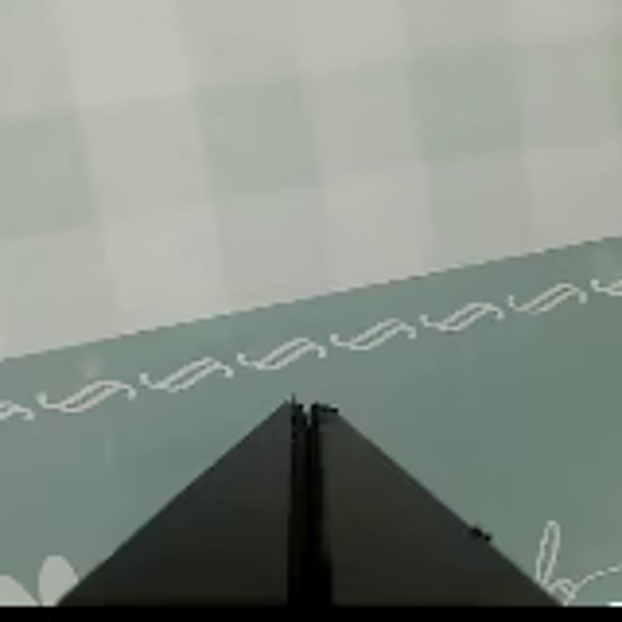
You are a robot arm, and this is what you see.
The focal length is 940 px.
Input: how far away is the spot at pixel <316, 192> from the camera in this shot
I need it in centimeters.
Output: 33.5 centimeters, roughly.
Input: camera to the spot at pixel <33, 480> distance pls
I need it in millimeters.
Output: 326 millimeters from the camera.
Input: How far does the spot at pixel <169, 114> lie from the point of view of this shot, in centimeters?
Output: That's 32.2 centimeters.
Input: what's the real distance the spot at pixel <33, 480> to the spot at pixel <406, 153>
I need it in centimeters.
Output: Just about 17.6 centimeters.
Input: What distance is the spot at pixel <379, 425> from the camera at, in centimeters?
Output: The camera is 34.9 centimeters from the spot at pixel <379, 425>.
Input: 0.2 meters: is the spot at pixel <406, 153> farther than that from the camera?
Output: Yes
